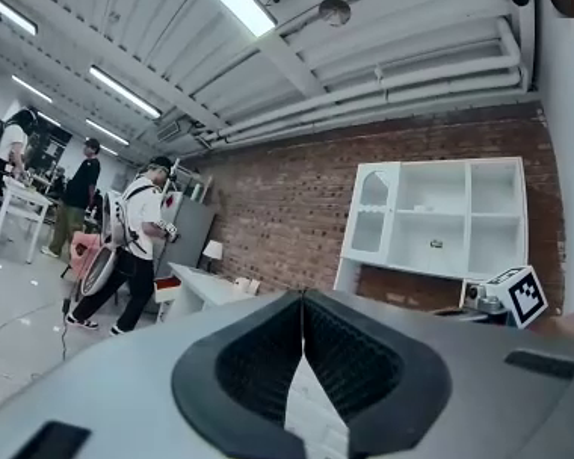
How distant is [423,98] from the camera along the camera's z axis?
1.380 meters

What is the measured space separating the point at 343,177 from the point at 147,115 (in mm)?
4103

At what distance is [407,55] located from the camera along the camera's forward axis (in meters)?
1.361

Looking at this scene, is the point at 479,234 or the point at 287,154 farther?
the point at 287,154

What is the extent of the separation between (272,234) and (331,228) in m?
0.662

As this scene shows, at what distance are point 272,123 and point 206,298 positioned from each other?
6.068ft

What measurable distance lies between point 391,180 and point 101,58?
3939 millimetres

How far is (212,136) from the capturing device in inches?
120.00

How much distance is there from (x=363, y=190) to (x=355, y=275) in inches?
23.19

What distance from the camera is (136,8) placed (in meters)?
1.383

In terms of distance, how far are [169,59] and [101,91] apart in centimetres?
241.6

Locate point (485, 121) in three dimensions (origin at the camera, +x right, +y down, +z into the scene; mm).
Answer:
(1455, -718, 1199)

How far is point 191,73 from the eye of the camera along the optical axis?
230.6 centimetres

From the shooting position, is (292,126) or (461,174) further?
(292,126)

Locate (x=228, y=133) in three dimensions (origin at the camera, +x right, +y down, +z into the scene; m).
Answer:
(-0.786, -1.241, 2.792)

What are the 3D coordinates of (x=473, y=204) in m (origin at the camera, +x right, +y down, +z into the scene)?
(1.130, -0.103, 1.147)

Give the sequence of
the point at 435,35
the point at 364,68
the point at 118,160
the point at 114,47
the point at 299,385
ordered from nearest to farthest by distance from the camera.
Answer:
1. the point at 299,385
2. the point at 435,35
3. the point at 364,68
4. the point at 114,47
5. the point at 118,160

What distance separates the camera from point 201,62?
2.075m

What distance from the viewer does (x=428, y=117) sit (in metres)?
1.512

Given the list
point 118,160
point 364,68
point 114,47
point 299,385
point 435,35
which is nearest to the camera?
point 299,385

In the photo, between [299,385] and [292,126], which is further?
[292,126]

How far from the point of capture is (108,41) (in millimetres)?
1861

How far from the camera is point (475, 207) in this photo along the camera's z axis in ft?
3.735
